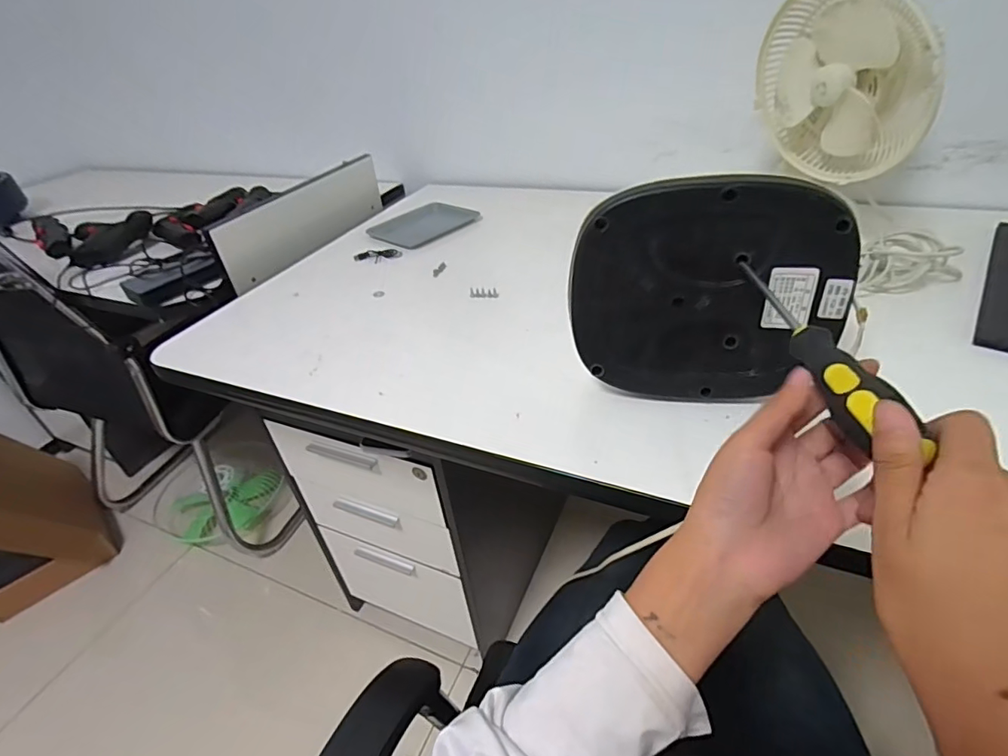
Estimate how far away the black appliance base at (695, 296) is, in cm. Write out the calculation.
Edge pixels: (569, 283), (857, 283)
True span ~ 24.5 cm
Span in pixels = 857 - 569 = 288 px
Focal length ~ 520 px
Depth = focal length * true span / span in pixels = 520 * 24.5 / 288 = 44.2 cm
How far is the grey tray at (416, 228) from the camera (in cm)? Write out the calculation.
Edge pixels: (366, 232), (480, 216)
True span ~ 20.4 cm
Span in pixels = sqrt((480 - 366)**2 + (232 - 216)**2) = 115 px
Depth = focal length * true span / span in pixels = 520 * 20.4 / 115 = 92.2 cm
